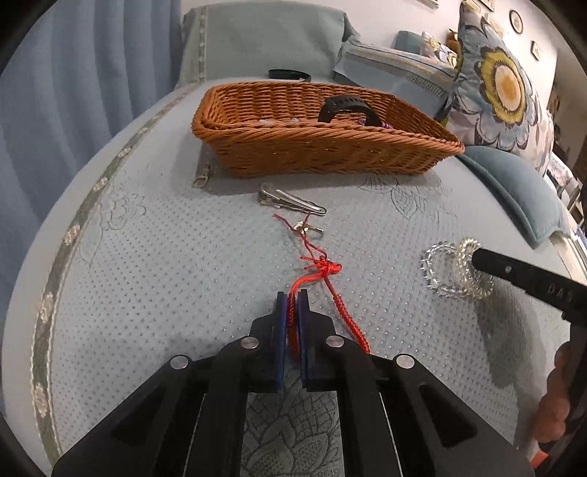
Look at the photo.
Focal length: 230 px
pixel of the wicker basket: (x=319, y=150)
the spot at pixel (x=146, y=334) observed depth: 104 mm.
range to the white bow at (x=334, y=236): Not in this picture.
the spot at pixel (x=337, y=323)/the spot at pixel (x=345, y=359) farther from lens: The spot at pixel (x=337, y=323).
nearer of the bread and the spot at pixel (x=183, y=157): No bread visible.
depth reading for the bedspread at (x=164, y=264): 136 mm.
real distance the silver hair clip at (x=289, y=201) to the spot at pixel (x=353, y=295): 88 mm.
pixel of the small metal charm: (x=306, y=228)
